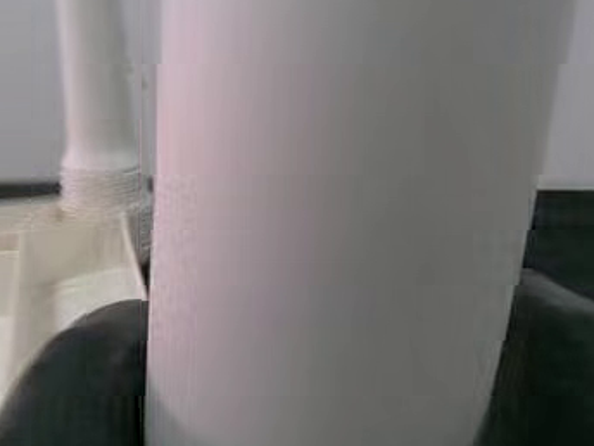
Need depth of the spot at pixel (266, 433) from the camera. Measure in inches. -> 2.4 inches
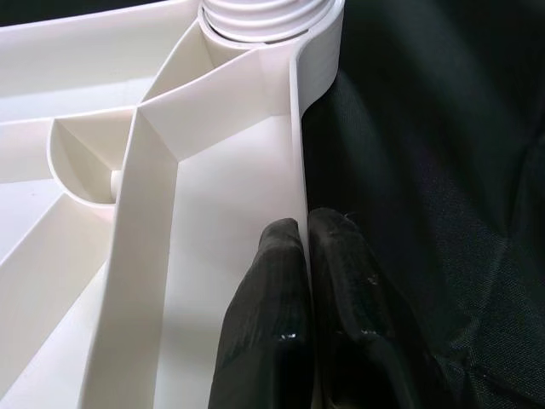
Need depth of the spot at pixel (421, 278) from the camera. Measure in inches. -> 4.5 inches
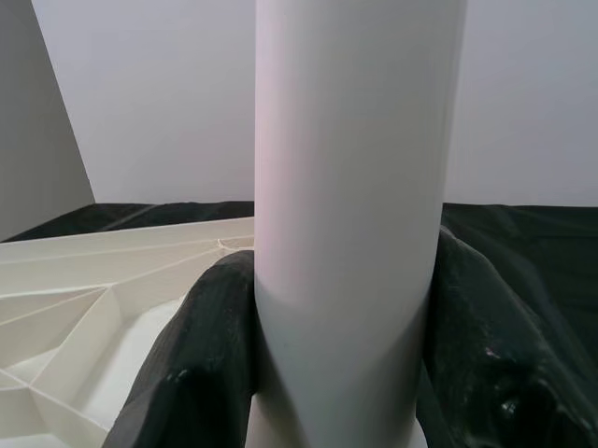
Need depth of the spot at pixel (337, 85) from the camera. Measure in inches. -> 2.3 inches
